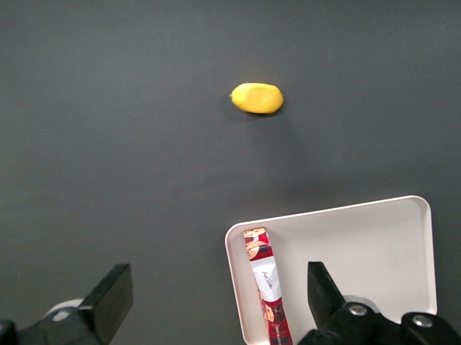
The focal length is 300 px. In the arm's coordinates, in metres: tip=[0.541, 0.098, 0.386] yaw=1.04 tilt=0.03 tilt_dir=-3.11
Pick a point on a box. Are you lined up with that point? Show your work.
Box: pixel (267, 287)
Going straight down, the gripper lands at: (235, 167)
Gap right in the image ≈ 0.051 m
Gap up in the image ≈ -0.187 m
Image right, in the arm's axes = (cos(yaw), sin(yaw)) = (cos(1.04), sin(1.04)) = (0.506, 0.862)
Image up, in the arm's axes = (-sin(yaw), cos(yaw)) = (-0.862, 0.506)
Move = gap right * image right + gap up * image up = 0.051 * (0.506, 0.862) + (-0.187) * (-0.862, 0.506) = (0.187, -0.051) m
New position = tip + move = (0.541, 0.098) + (0.187, -0.051) = (0.728, 0.047) m
Distance to move = sqrt(0.187^2 + (-0.051)^2) = 0.194 m
Lined up (within 0.02 m)? 0.194 >= 0.02, so no
